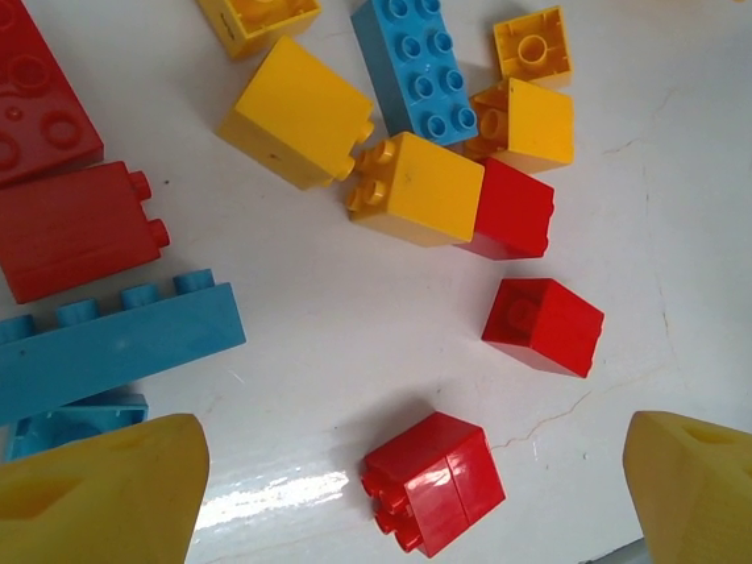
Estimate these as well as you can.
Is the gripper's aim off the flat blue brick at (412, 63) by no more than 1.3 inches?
nope
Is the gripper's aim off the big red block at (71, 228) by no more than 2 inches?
nope
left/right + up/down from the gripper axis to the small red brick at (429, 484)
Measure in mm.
6 millimeters right, then 84 millimeters down
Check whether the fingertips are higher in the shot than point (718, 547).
yep
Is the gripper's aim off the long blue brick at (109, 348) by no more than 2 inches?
nope
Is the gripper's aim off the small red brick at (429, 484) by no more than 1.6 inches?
nope
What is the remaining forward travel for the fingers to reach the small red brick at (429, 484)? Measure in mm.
60 millimeters
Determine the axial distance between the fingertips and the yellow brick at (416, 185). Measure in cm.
11.1 centimeters
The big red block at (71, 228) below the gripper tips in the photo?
nope
